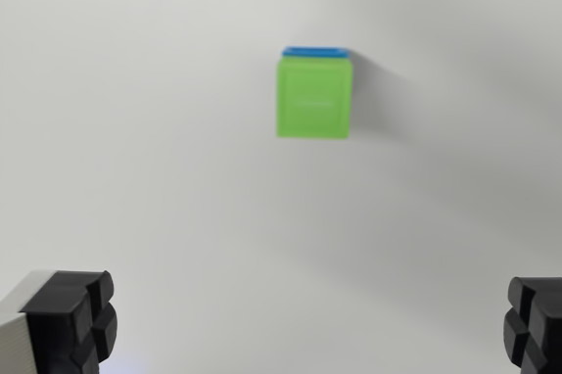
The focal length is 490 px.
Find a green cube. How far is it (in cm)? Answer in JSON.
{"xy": [314, 74], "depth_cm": 35.5}
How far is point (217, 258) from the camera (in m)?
0.513
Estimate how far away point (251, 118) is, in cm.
47.3
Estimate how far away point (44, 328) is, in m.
0.088
